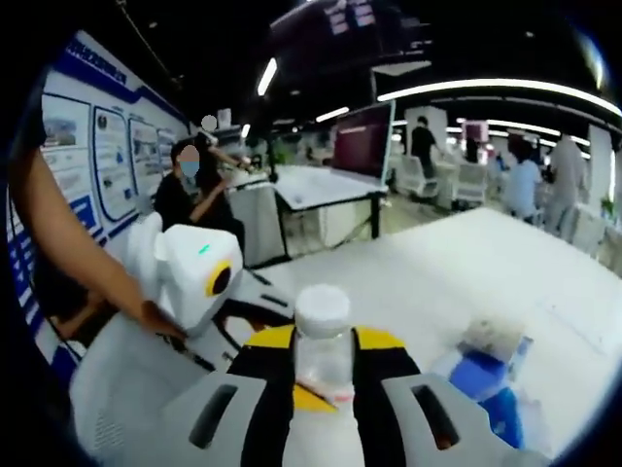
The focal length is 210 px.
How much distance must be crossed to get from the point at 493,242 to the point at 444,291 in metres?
0.352

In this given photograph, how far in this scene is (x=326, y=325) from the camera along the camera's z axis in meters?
0.096

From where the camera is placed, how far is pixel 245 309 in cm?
16.8

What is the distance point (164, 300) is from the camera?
0.101 m

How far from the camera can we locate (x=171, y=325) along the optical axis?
0.122 meters

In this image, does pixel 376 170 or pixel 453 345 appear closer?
pixel 453 345

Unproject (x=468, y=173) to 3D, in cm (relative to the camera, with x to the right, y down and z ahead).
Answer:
(178.0, -75.8, 190.6)

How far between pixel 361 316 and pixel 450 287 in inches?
7.90

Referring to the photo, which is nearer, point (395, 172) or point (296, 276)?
point (296, 276)

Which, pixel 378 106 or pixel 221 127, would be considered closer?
pixel 378 106

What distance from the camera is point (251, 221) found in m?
1.617

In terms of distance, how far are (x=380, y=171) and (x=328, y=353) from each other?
48.9 centimetres

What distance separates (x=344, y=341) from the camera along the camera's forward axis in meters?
0.100

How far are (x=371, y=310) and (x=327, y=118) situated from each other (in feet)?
17.714

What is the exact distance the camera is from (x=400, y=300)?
342mm

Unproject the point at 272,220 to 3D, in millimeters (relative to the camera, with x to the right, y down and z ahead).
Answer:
(-396, -140, 1695)

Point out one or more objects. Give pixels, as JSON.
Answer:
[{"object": "cap", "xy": [322, 304]}, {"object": "blue pack", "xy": [486, 375]}]

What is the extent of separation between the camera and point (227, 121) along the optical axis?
3195mm
